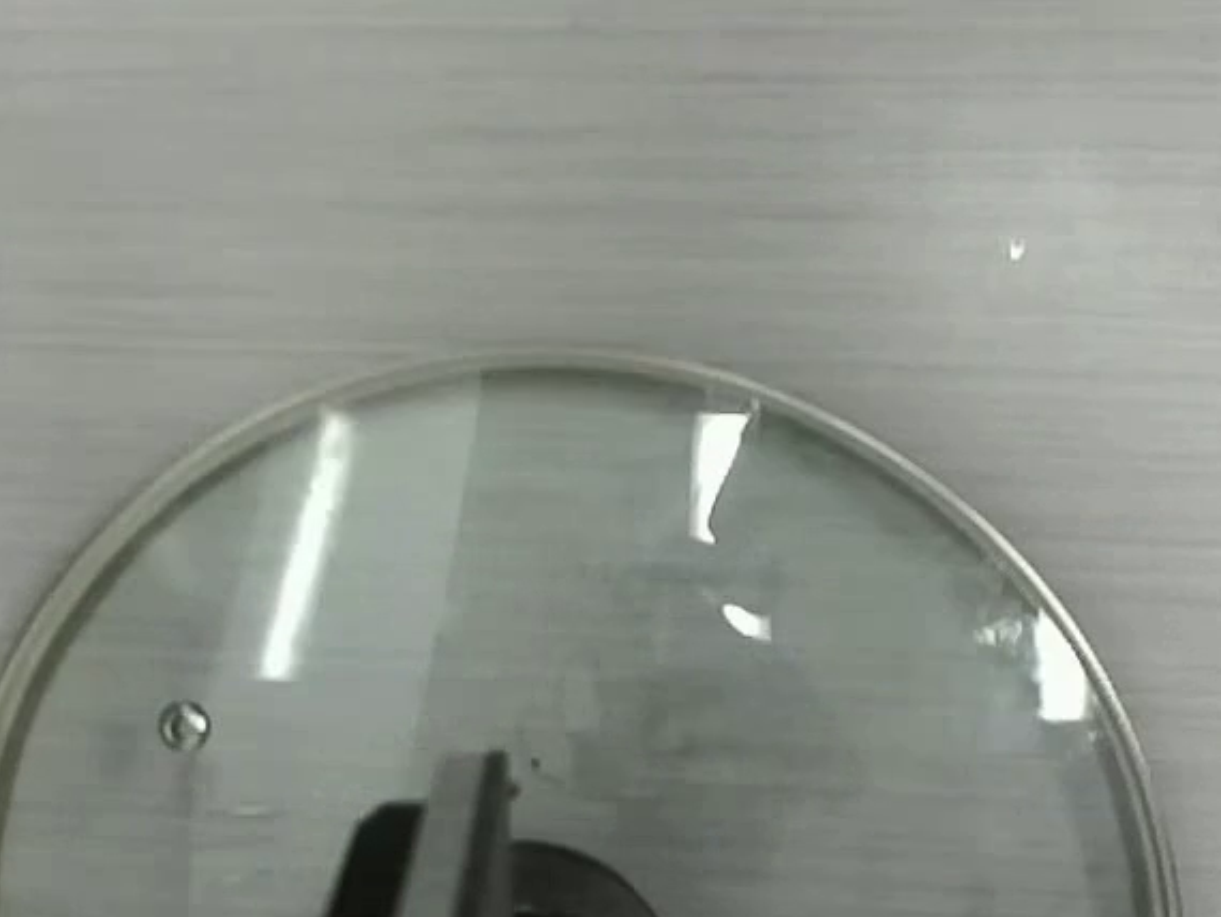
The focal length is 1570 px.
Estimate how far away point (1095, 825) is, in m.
0.317
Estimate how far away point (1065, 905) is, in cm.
31.9
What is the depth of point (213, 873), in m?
0.340
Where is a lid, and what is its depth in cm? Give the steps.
Position in the image: (581, 562)
Endpoints: (14, 657), (1158, 829)
Size in the image = sqrt((1158 - 14)**2 + (829 - 657)**2) = 1157 px
Real size ~ 24.2 cm
Depth = focal length * real size / size in the image = 1570 * 24.2 / 1157 = 32.8 cm
